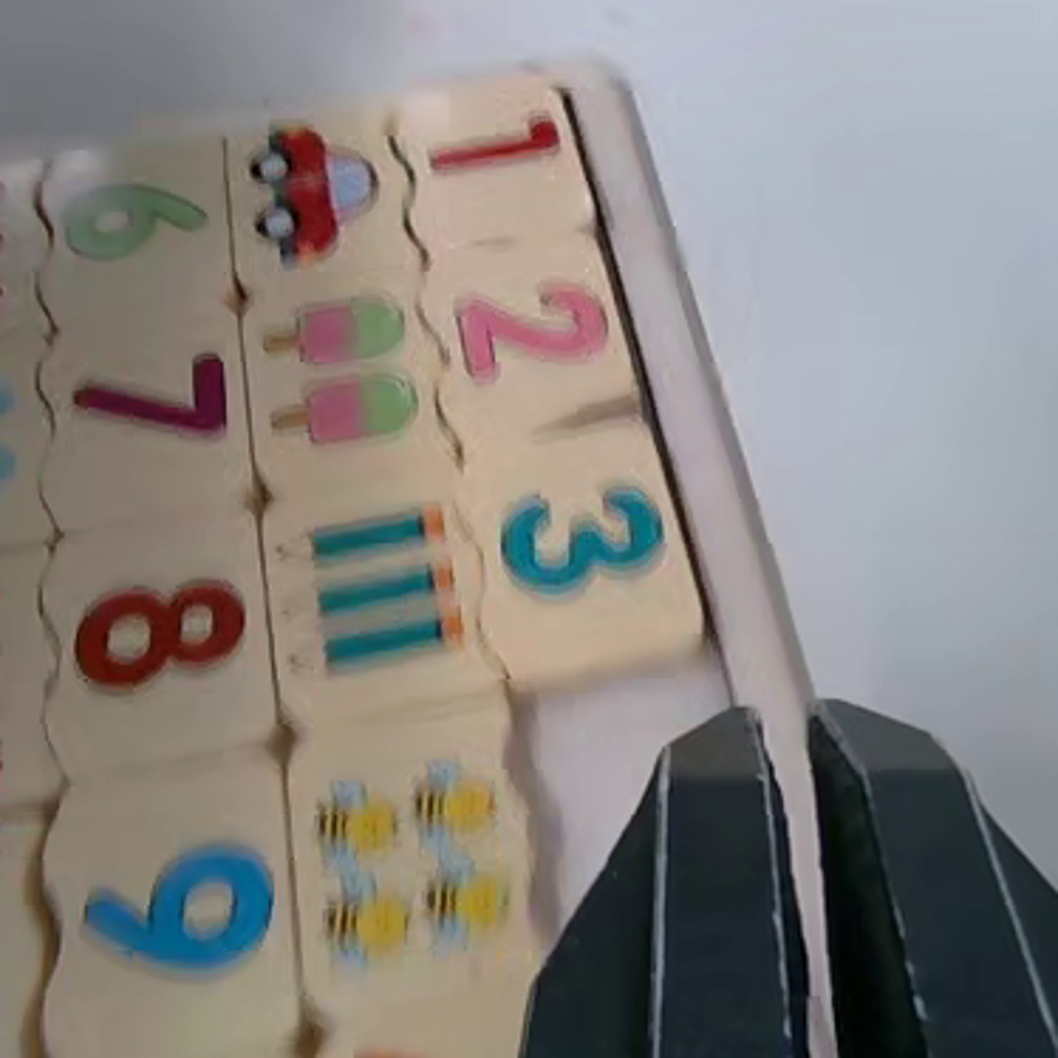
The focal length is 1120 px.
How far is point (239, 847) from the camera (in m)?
0.131
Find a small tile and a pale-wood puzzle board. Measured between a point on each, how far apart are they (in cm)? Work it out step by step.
Small tile: at (171, 892), depth ≈ 12.8 cm
Pale-wood puzzle board: at (295, 538), depth ≈ 14.8 cm
Offset across the image ≈ 4.4 cm
Depth offset = 14.8 - 12.8 = 2.0 cm
Total distance = √(offset across the image² + depth offset²) = √(4.4² + 2.0²) = 4.8 cm
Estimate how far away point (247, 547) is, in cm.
14.8
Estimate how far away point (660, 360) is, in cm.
16.3
